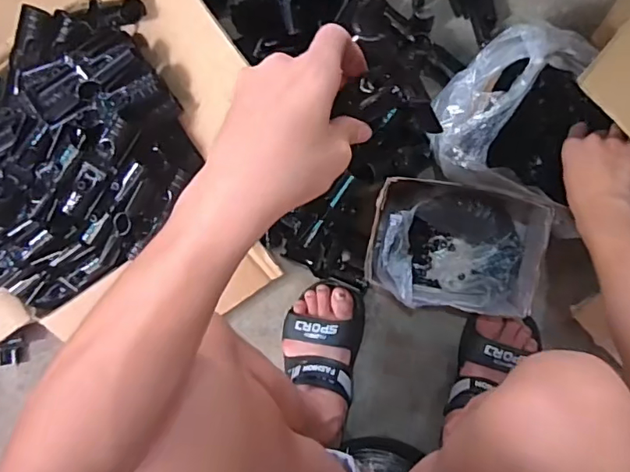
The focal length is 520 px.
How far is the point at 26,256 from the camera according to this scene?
0.620m

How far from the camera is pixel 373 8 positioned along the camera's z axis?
2.194ft

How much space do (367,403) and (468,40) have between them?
52.4 cm

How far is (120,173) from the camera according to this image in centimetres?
58.5

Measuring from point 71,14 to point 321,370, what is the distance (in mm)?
548

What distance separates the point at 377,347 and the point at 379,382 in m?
0.051

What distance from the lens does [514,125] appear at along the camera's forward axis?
0.680m

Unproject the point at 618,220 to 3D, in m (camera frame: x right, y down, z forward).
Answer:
(0.297, -0.016, 0.511)

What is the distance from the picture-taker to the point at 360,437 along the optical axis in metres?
0.756

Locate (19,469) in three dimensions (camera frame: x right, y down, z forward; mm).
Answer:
(-170, 135, 301)

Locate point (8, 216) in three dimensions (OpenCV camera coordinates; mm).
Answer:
(-352, -23, 599)

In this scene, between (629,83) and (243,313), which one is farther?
(243,313)

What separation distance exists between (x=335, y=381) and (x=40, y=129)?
0.468 meters

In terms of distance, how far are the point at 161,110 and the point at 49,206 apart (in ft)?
0.555

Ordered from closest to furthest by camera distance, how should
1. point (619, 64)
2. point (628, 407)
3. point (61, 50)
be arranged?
point (628, 407) < point (619, 64) < point (61, 50)

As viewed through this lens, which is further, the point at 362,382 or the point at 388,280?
the point at 362,382

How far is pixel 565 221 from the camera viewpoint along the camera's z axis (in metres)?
0.609

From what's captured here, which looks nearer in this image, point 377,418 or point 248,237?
point 248,237

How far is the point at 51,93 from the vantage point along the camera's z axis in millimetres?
617

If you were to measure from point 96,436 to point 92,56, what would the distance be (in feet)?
1.543

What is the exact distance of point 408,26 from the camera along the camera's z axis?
0.684 meters

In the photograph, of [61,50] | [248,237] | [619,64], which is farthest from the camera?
[61,50]

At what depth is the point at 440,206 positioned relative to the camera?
68.7cm
